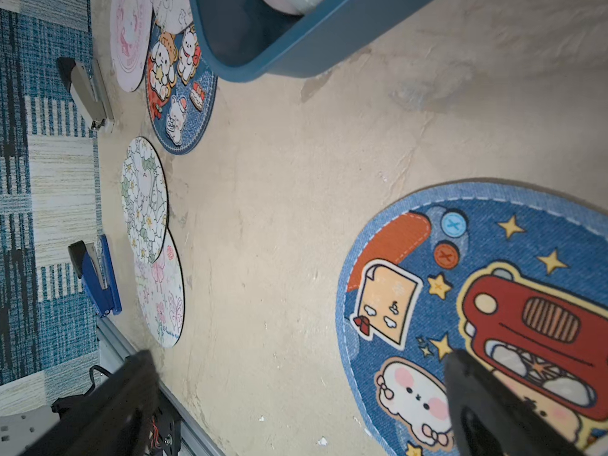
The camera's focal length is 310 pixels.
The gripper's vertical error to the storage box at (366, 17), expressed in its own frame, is 9.5 cm up.
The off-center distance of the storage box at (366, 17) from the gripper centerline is 2.9 cm right.
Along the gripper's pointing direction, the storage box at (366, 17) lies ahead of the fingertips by 10.3 cm.
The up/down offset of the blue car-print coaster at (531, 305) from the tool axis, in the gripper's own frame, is 2.0 cm down.
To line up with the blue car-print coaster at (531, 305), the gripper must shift right.
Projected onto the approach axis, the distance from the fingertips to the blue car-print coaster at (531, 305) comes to 4.8 cm.
